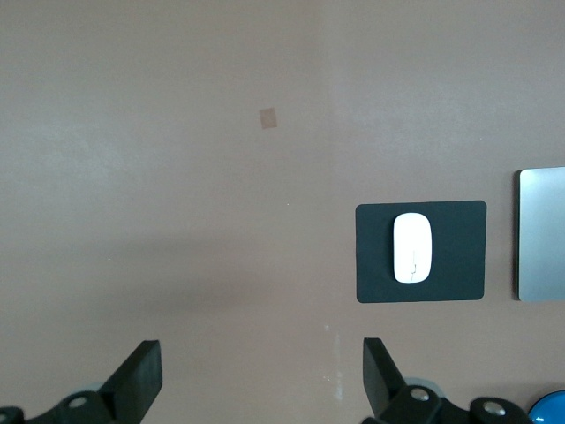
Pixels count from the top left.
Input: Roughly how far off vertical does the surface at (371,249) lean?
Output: Around 90 degrees.
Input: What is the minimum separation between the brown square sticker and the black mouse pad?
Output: Around 17.9 centimetres.
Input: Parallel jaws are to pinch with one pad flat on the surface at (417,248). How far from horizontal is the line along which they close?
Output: Around 88 degrees.
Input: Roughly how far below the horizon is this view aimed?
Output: Around 83 degrees.
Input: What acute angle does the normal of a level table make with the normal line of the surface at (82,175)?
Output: Around 0 degrees.
